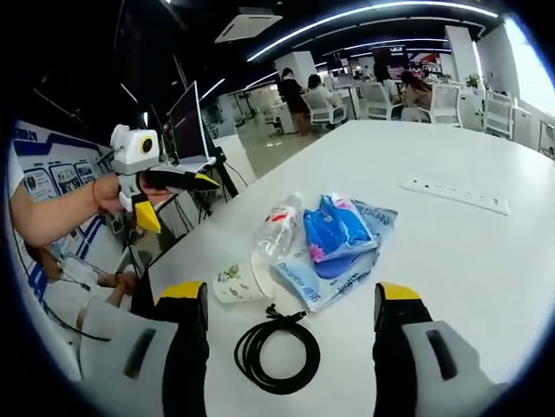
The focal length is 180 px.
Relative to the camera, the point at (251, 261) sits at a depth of 243 millimetres.
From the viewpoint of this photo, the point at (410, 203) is 311 millimetres away.
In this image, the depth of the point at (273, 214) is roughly 339 millimetres.
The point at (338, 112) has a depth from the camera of 2543 millimetres.
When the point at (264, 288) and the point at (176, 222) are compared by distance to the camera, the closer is the point at (264, 288).
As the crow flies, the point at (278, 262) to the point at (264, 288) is 60 millimetres.
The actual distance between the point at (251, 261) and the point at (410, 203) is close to 317 millimetres.
